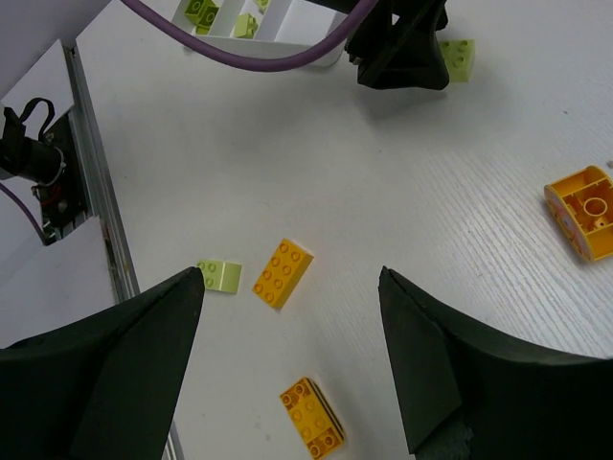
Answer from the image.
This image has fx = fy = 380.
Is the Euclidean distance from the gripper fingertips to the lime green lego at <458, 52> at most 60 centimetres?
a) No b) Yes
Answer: b) Yes
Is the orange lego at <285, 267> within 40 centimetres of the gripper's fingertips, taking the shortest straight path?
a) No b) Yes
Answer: b) Yes
